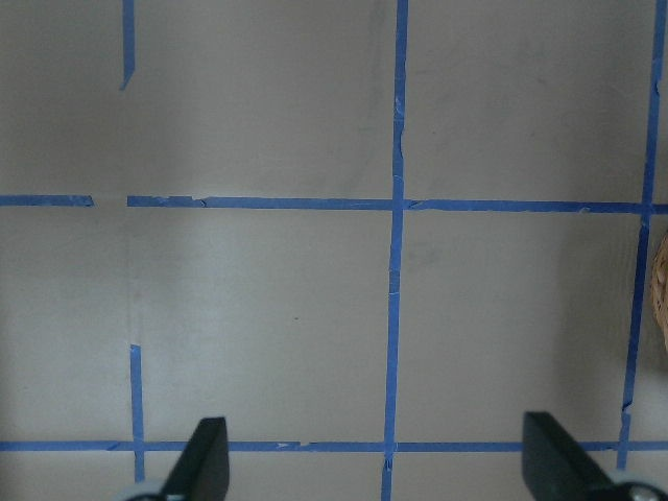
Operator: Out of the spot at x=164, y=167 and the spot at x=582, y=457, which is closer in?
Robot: spot at x=582, y=457
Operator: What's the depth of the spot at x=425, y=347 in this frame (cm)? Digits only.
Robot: 46.8
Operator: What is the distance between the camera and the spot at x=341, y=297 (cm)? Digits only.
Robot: 46.0
